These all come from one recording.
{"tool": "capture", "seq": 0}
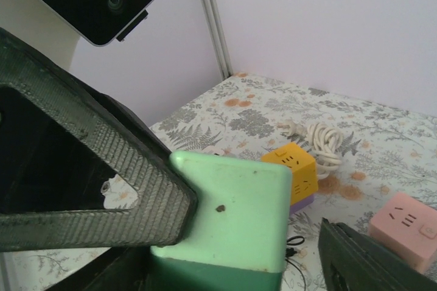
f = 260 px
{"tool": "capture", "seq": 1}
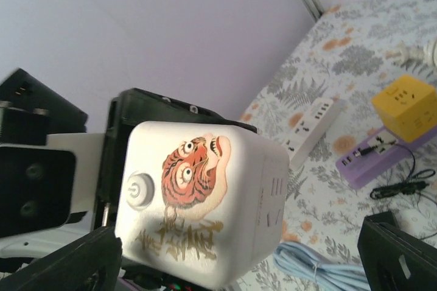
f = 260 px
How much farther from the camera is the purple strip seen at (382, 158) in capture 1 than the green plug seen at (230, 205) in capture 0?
310 mm.
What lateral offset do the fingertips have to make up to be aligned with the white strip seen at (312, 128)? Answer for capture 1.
129 mm right.
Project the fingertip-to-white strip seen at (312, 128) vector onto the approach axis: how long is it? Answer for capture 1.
About 407 mm.
